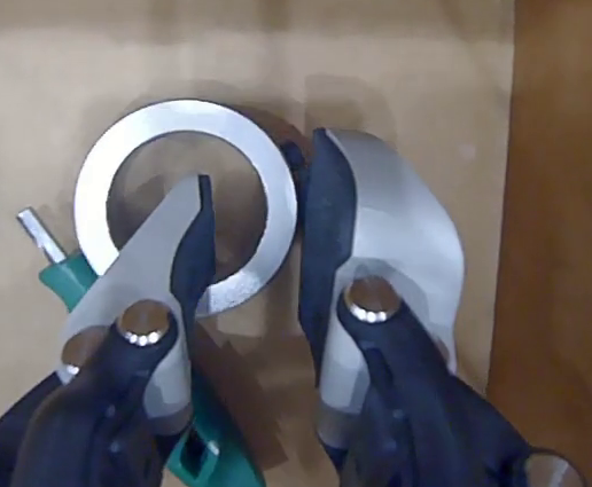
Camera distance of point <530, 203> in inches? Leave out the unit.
5.4
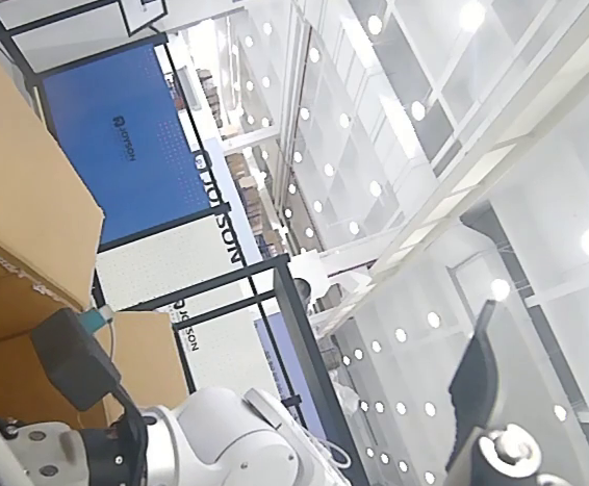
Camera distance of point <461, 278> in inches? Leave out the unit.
256.1
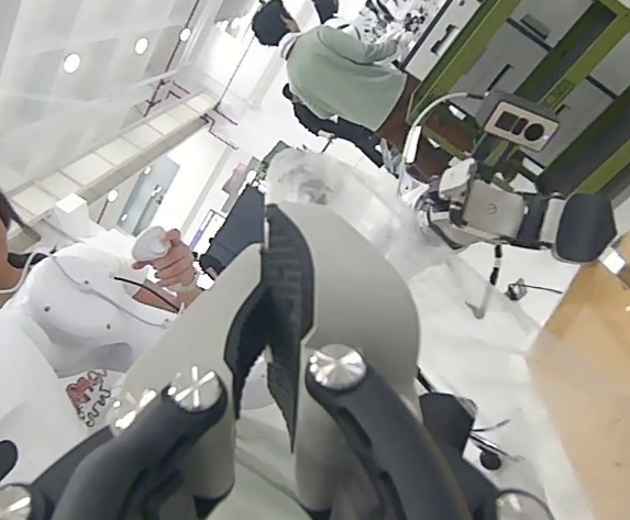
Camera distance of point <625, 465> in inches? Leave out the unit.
13.0
